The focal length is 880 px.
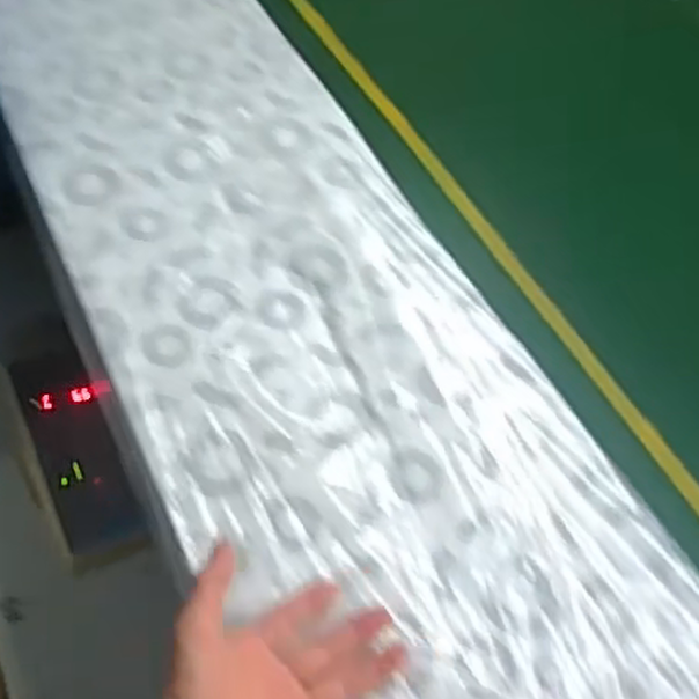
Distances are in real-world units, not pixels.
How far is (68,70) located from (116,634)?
47.7 cm

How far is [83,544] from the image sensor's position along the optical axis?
26.82 inches

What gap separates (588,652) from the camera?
55.3 cm

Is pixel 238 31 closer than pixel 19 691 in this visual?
No

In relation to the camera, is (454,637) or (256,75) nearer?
(454,637)

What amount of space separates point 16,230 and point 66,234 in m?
0.16

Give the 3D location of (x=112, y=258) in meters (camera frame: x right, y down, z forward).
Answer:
(-0.178, -0.068, 0.640)

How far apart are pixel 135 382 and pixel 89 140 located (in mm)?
240

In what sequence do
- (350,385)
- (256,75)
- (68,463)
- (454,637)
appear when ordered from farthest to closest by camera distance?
1. (256,75)
2. (68,463)
3. (350,385)
4. (454,637)

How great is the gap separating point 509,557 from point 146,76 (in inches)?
19.64

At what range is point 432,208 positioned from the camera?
2.985 ft

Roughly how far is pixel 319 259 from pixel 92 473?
251 mm

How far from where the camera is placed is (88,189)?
0.68 m

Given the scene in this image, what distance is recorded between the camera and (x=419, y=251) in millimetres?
693

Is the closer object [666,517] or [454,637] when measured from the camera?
[454,637]

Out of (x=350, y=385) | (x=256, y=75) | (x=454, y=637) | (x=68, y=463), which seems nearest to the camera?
(x=454, y=637)

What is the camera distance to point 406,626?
540 mm

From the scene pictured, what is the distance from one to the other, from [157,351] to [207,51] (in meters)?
0.33

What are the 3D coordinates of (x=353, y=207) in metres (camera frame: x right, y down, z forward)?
(0.001, -0.114, 0.707)

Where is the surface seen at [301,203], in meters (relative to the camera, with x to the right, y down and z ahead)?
(-0.040, -0.118, 0.705)

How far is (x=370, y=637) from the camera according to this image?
0.52 meters

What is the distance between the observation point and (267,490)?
567mm

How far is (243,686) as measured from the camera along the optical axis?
0.47 meters
